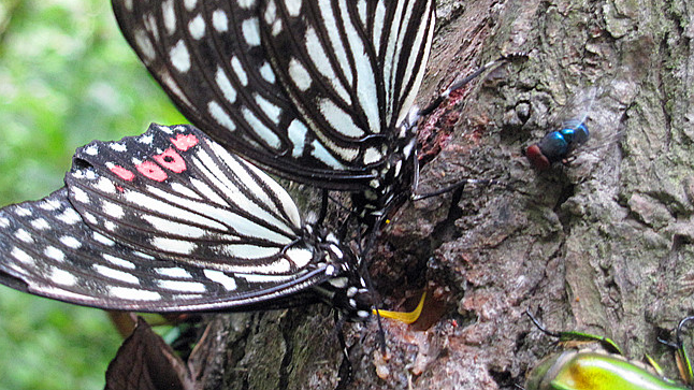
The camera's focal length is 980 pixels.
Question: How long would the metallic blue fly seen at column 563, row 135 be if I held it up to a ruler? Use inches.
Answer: 0.4 in

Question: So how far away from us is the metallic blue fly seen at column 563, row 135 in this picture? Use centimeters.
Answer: 11.1 cm

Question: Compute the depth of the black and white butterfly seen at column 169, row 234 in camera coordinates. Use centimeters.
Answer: 13.0 cm

